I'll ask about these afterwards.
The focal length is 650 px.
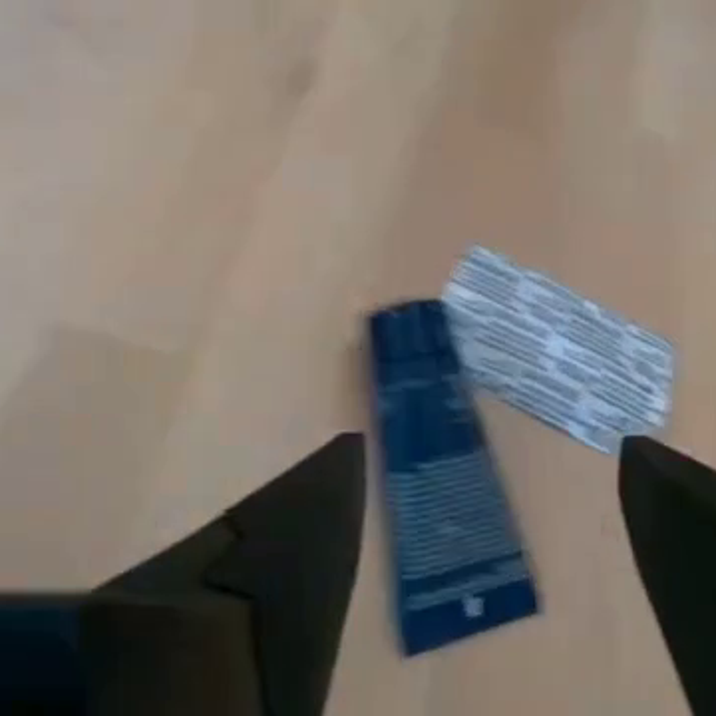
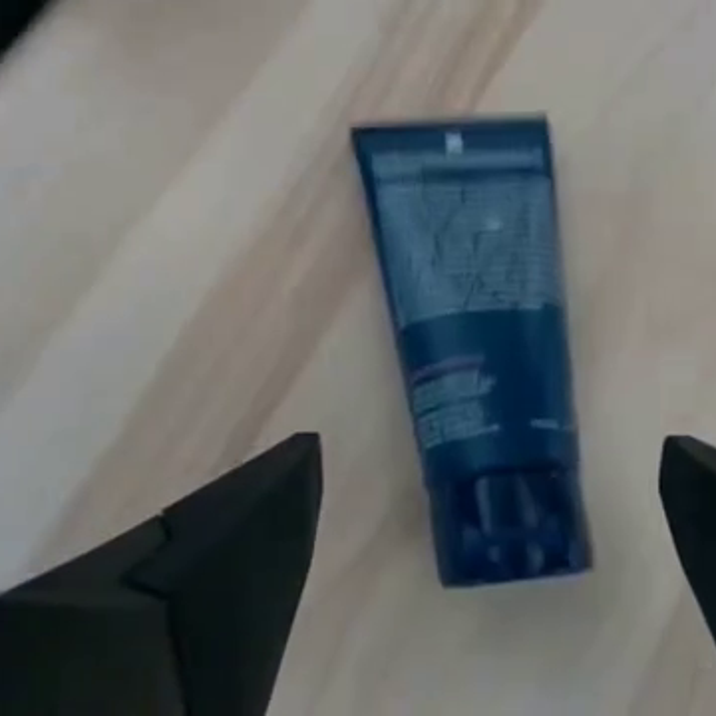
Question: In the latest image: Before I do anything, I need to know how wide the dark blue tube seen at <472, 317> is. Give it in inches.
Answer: 1.3

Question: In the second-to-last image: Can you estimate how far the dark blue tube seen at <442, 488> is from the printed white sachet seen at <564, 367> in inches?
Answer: 2.8

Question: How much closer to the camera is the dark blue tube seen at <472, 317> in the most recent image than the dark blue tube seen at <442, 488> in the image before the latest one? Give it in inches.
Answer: 2.5

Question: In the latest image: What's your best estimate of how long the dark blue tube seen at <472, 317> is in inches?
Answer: 3.7

